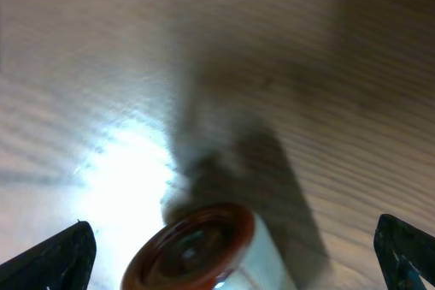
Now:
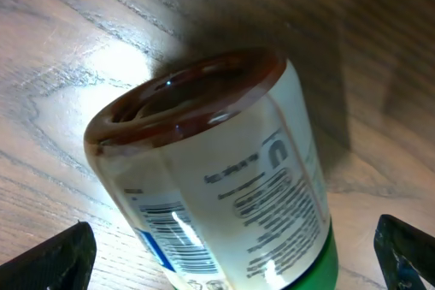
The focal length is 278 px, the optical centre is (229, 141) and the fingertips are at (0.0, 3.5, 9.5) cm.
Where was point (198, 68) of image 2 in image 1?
[196, 217]
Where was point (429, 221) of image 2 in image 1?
out of view
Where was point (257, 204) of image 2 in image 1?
out of view
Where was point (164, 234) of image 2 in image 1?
out of view
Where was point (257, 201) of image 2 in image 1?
out of view
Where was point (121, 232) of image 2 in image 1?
out of view
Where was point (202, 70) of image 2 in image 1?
[199, 218]
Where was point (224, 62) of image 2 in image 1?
[215, 212]
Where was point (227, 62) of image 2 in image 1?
[218, 214]
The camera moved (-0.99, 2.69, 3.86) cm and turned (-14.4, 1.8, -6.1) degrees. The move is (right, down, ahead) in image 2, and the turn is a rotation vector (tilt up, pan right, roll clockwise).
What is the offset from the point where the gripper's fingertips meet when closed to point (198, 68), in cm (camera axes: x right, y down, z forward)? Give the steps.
Same point in image 1: (196, 217)
Lens distortion: small
Without the rotation = (196, 217) rotated by (14.4, -1.8, 6.1) degrees = (184, 141)
Shift in y = 141 - 68 = 73 px
Pixels from centre = 141 - 141 = 0 px
Depth = (focal length · move down - pixels from centre · move ahead) / shift = (278 · 2.69 - 0 · 3.86) / 73 = (747.82 - 0) / 73 = 747.82 / 73 = 10.2 cm
Right of the camera = (x - centre x) · depth / focal length = (198 - 229) · 10.2 / 278 = -1.1 cm
Down from the camera = (y - centre y) · depth / focal length = (68 - 141) · 10.2 / 278 = -2.7 cm
Offset = (right, down, depth) - fingertips = (-1.1, -2.7, 10.2) - (0.0, 3.5, 9.5) = (-1.1, -6.2, 0.7) cm
Is that point where the fingertips would close? no
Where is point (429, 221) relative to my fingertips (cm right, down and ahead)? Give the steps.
Same point in image 1: out of view, so can't triangulate
Depth ≈ 15.2 cm
Right of the camera ≈ 11.1 cm
Down from the camera ≈ 4.4 cm
Offset = (right, down, depth) - fingertips = (11.1, 4.4, 15.2) - (0.0, 3.5, 9.5) = (11.1, 0.9, 5.7) cm
Is that point where the fingertips would close? no
